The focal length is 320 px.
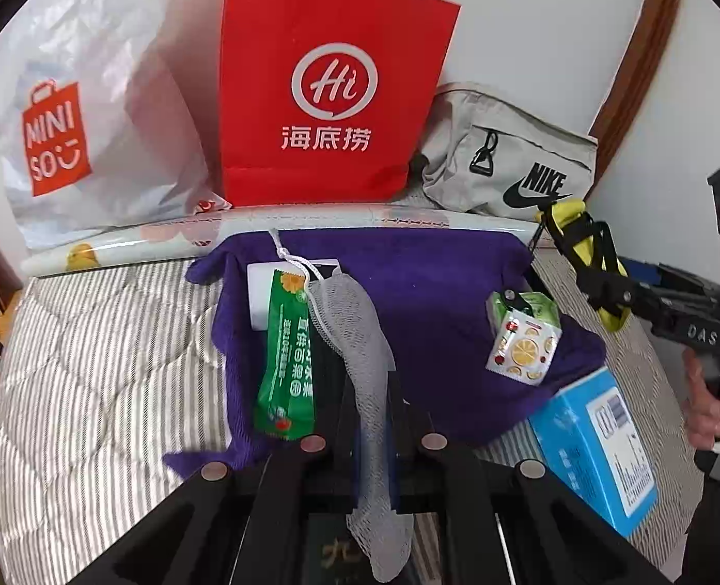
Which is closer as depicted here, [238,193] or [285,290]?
[285,290]

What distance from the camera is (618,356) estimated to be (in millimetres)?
329

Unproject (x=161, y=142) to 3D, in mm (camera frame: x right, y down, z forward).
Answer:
(-183, -138, 227)

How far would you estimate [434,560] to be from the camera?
0.532ft

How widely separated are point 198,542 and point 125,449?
0.205m

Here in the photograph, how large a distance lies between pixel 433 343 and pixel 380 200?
20.7cm

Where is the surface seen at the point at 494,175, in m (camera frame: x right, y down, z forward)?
(0.173, -0.154, 0.367)

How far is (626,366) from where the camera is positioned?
32.0 cm

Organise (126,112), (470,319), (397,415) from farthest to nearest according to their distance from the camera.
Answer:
(470,319)
(126,112)
(397,415)

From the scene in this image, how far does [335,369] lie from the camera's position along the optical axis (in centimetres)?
21.9

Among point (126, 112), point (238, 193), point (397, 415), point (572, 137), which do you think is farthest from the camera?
point (572, 137)

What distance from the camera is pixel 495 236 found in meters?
0.357

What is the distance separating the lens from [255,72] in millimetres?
231

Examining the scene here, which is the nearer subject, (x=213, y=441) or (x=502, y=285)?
(x=213, y=441)

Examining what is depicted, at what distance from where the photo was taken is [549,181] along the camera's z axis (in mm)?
382

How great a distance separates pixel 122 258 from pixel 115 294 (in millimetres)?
36

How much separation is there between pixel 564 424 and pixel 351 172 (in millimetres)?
335

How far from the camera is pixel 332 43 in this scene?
0.739ft

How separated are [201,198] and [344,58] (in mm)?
210

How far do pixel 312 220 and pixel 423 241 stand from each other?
4.67 inches

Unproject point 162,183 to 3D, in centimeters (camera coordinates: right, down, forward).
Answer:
(-19.2, -10.6, 25.2)

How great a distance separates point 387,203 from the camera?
416 millimetres

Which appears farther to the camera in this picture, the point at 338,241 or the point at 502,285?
the point at 502,285
